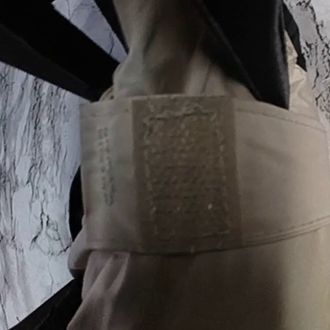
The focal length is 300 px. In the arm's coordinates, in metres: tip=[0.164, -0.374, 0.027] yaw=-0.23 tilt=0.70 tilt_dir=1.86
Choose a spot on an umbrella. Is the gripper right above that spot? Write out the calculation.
Umbrella: at (206, 279)
Spot straight below the gripper: (225, 281)
Gap right in the image ≈ 0.017 m (as if seen from straight overhead; perspective puts the point's pixel left of the landing spot)
Gap up in the image ≈ 0.020 m
Image right, in the arm's axes = (cos(yaw), sin(yaw)) = (cos(-0.23), sin(-0.23)) = (0.974, -0.228)
Image up, in the arm's axes = (-sin(yaw), cos(yaw)) = (0.228, 0.974)
Move = gap right × image right + gap up × image up = 0.017 × (0.974, -0.228) + 0.020 × (0.228, 0.974) = (0.021, 0.016) m
Goal = tip + move = (0.164, -0.374) + (0.021, 0.016) = (0.185, -0.358) m
Distance to move = √(0.021² + 0.016²) = 0.026 m
Lined up (within 0.02 m)? 0.026 ≥ 0.02, so no
